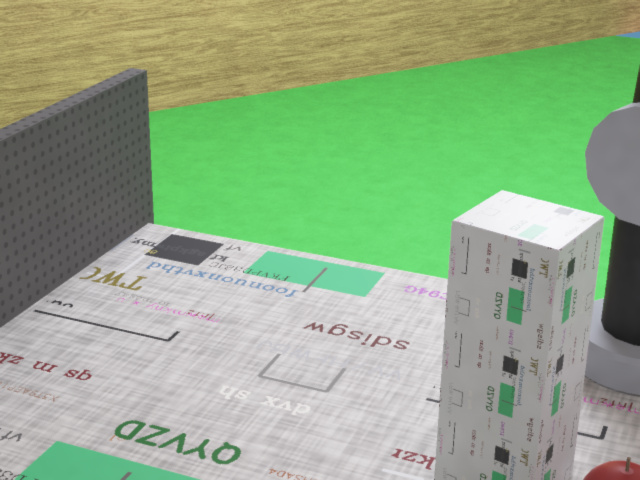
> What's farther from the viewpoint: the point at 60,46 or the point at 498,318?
The point at 60,46, it's more distant.
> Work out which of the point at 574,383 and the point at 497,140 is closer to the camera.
The closer one is the point at 574,383.
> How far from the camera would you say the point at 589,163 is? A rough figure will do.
It's roughly 921 mm from the lens.
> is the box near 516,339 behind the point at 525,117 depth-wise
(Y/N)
N
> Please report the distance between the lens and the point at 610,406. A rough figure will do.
The camera is 940 mm from the point at 610,406.
